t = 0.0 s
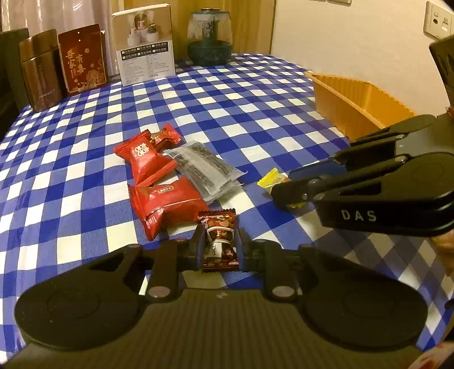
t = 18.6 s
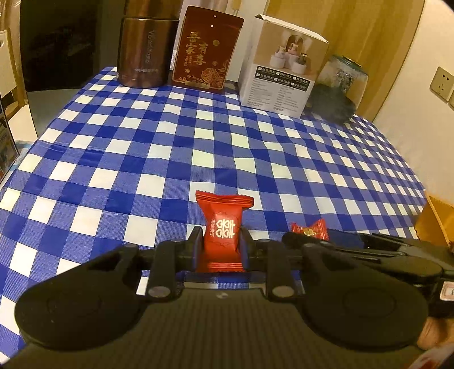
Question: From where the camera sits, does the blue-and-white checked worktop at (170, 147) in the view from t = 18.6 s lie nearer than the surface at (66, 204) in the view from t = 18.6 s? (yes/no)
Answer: No

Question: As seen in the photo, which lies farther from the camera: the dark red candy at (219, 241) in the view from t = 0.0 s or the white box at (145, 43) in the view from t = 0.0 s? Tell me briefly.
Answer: The white box is more distant.

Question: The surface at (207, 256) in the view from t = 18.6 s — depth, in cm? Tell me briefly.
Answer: It's 13.6 centimeters away.

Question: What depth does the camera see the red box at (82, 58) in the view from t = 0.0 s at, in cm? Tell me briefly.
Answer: It's roughly 35.9 centimeters from the lens.

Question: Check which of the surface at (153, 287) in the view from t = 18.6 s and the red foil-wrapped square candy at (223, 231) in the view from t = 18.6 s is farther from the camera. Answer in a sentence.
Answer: The red foil-wrapped square candy at (223, 231) in the view from t = 18.6 s sits farther back.

